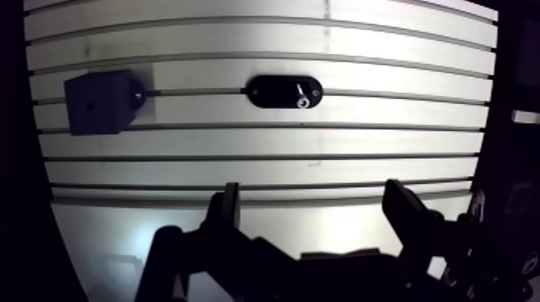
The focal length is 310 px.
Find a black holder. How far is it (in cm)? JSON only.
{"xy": [265, 91], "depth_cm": 41.3}
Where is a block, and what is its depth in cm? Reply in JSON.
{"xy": [108, 112], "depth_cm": 35.2}
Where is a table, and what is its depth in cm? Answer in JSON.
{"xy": [265, 144], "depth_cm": 45.3}
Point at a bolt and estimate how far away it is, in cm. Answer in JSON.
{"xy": [300, 95], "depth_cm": 41.2}
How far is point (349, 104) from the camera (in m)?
0.436
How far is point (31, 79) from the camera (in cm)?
39.1
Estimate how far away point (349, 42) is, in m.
0.402
